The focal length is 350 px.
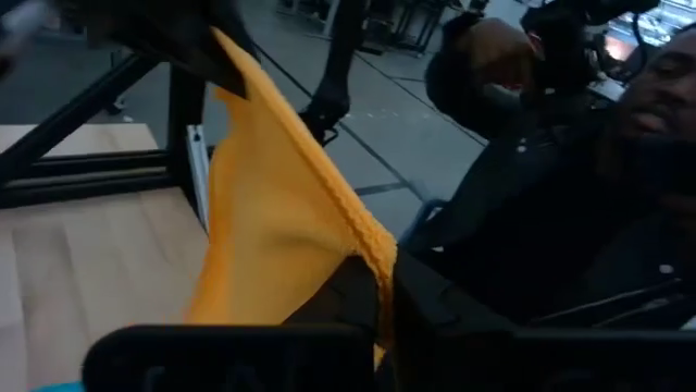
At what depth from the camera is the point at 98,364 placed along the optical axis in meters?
0.034

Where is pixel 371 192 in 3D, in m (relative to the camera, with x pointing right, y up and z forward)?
(0.143, 0.050, 2.456)

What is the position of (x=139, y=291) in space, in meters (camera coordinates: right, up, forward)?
(-0.239, -0.104, 0.395)

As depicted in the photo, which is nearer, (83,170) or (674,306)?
(83,170)

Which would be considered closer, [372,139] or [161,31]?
[161,31]

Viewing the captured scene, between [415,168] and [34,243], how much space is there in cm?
278.5

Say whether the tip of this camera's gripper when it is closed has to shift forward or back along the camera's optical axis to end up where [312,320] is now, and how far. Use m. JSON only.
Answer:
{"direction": "back", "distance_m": 0.049}

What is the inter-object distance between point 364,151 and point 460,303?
2.886 m

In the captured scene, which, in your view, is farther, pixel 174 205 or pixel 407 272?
pixel 174 205

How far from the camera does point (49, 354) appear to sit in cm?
32.0

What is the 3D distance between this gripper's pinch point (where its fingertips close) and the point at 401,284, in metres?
0.033

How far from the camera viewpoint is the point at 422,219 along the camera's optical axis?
980mm

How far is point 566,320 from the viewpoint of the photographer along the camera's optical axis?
2.376ft

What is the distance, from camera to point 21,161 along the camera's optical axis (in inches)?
15.77

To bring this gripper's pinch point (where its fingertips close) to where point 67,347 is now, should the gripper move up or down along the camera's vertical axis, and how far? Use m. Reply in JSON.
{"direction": "down", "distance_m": 0.121}

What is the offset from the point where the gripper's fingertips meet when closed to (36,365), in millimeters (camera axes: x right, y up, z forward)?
(-289, -128, 200)

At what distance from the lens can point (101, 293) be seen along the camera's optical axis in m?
0.378

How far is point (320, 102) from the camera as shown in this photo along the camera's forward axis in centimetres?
63.8

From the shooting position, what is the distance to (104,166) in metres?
0.500

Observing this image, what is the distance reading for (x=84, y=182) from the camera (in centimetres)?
46.9

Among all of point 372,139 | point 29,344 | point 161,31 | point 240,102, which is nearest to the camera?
point 161,31

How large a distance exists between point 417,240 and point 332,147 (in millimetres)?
1916

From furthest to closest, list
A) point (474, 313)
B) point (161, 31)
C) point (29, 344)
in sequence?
point (29, 344) → point (161, 31) → point (474, 313)

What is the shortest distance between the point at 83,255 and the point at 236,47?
14.56 inches

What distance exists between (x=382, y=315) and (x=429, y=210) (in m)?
0.906

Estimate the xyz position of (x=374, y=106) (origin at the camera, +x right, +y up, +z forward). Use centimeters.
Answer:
(26.1, 102.2, 386.6)
